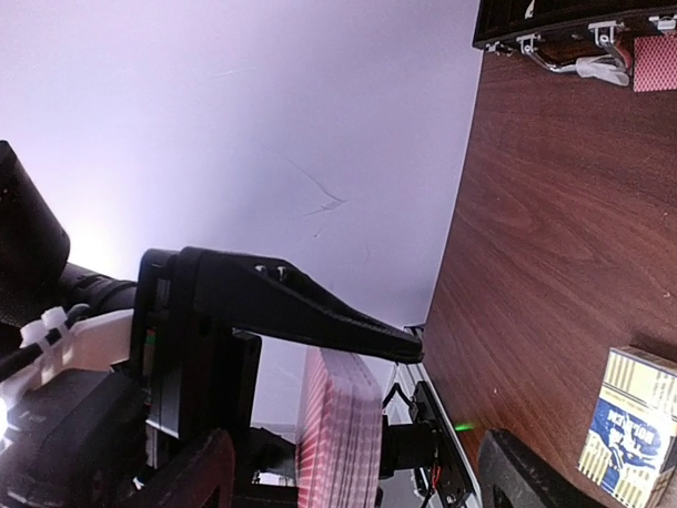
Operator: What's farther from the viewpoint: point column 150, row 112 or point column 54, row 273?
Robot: Point column 150, row 112.
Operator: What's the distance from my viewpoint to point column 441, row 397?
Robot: It's 46.7 cm away.
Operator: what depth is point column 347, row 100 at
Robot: Roughly 46.3 cm from the viewpoint.
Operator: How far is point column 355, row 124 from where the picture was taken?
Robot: Point column 355, row 124 sits about 47.6 cm away.
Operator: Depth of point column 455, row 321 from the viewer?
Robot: Depth: 45.4 cm.
